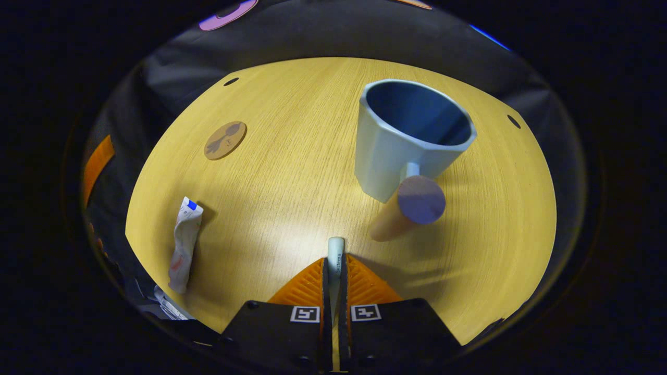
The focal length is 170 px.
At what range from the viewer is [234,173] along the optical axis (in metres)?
0.190

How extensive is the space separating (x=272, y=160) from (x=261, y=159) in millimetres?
17

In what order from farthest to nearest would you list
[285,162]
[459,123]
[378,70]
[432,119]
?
[378,70] → [285,162] → [432,119] → [459,123]

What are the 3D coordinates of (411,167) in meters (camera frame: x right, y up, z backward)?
(0.042, 0.015, -0.083)

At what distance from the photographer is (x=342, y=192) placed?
0.169 meters

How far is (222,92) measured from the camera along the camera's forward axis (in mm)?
303

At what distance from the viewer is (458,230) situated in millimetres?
140

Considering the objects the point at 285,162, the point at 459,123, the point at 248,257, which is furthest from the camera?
the point at 285,162

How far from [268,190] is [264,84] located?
1.016 ft

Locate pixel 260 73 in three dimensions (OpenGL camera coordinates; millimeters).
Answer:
(-212, 387, -325)

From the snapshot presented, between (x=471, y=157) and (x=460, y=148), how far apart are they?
6.57 inches

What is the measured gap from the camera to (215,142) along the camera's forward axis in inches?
8.40

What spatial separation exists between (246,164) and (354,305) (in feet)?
0.678

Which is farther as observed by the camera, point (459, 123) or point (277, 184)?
point (277, 184)

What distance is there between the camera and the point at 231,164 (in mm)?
196

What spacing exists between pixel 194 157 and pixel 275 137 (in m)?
0.169

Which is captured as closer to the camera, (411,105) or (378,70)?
(411,105)

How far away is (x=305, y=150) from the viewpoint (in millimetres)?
194

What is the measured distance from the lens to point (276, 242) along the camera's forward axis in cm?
15.3

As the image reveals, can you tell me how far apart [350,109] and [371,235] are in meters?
0.200

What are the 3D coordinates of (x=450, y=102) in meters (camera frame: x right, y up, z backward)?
(0.086, 0.075, -0.083)

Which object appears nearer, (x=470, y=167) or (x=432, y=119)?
(x=432, y=119)

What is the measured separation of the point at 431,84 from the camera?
0.253 metres
